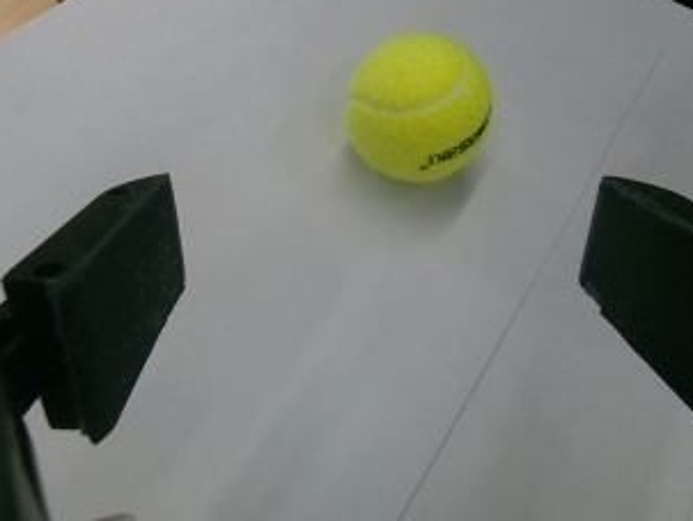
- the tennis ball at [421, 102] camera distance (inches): 7.8
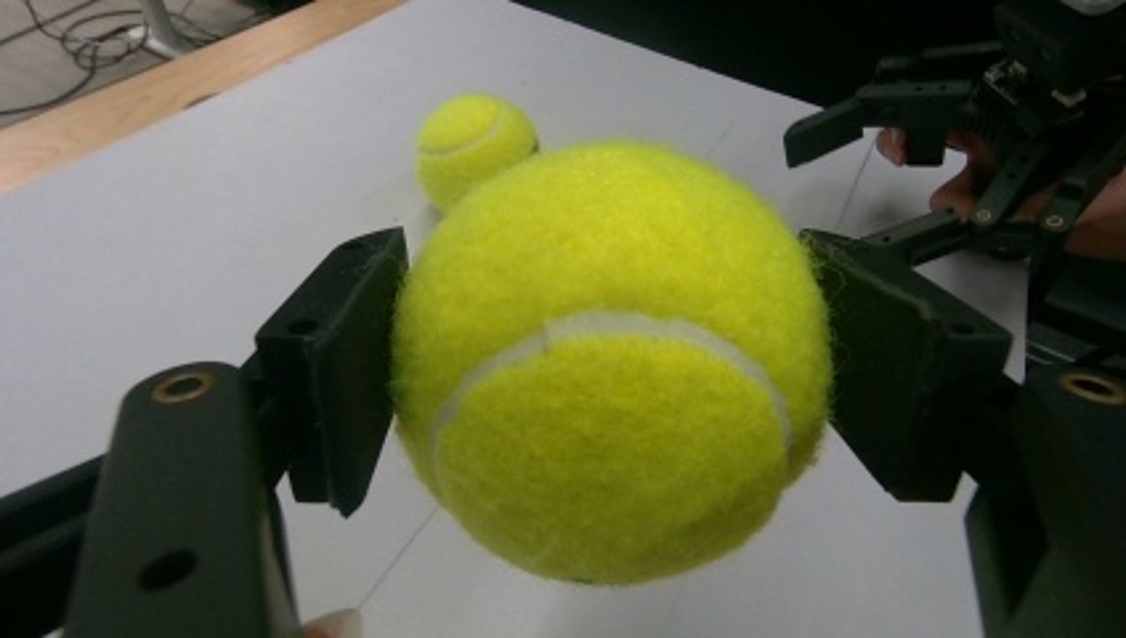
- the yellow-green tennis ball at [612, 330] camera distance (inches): 2.8
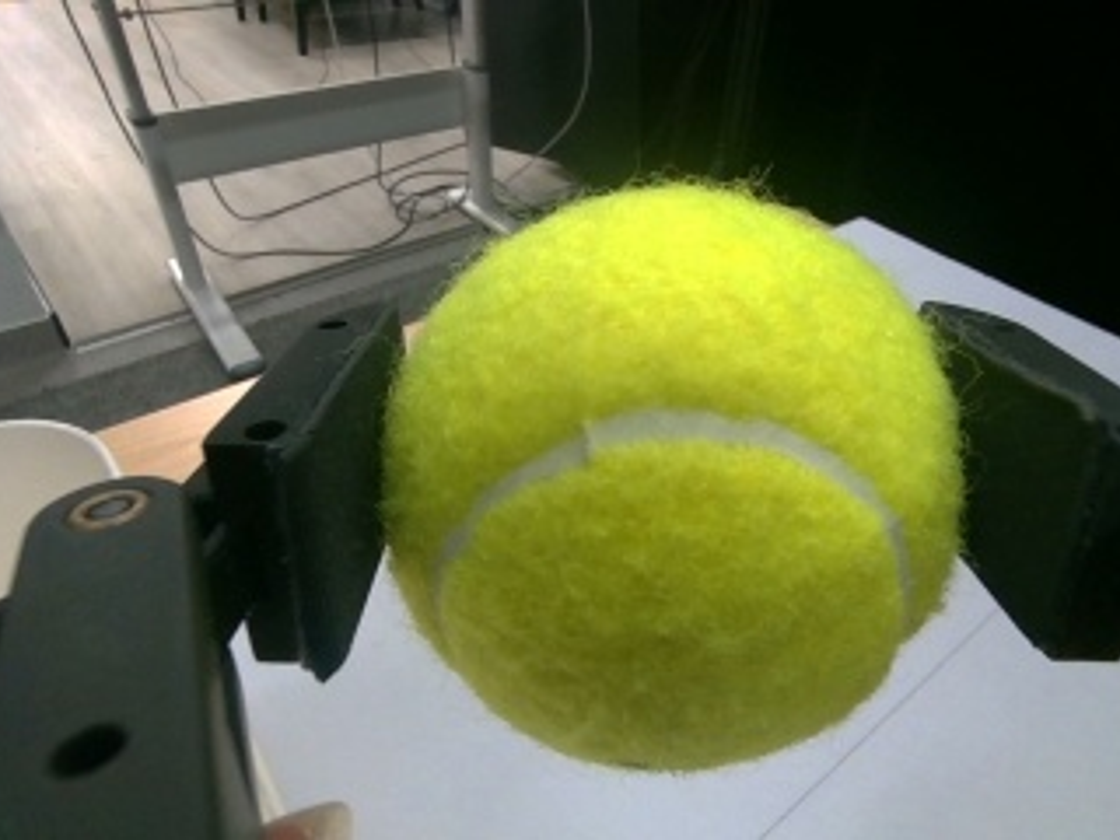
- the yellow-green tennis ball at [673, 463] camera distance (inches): 2.9
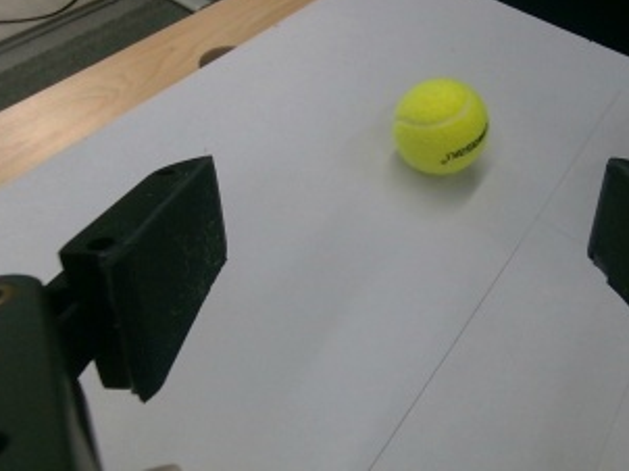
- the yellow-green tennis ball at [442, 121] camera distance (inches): 11.3
